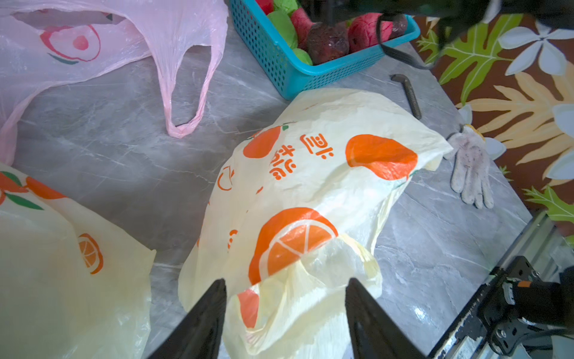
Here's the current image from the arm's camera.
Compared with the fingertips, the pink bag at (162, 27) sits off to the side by 16.2 cm to the left.
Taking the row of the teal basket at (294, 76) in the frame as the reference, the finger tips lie below it.
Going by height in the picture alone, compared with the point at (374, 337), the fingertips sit higher.
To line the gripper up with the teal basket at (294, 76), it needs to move 1.3 cm to the right.
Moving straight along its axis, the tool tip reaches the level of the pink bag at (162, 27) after 25.7 cm.
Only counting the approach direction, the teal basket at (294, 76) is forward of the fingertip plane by 28.1 cm.
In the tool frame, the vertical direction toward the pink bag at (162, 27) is up.
